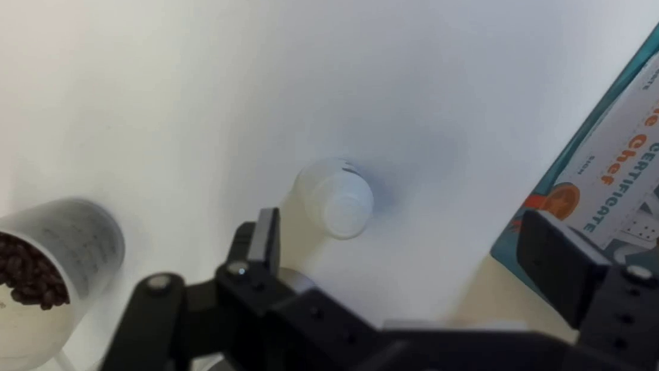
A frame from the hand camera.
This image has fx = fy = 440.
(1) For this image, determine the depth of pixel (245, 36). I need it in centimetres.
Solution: 26.8 centimetres
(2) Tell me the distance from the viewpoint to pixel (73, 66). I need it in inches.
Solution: 10.6 inches
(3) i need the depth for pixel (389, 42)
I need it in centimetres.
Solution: 27.2 centimetres
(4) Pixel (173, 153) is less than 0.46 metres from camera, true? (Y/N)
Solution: Y
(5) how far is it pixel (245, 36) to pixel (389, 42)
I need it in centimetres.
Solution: 8.9 centimetres
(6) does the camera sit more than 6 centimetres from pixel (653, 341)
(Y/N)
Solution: Y
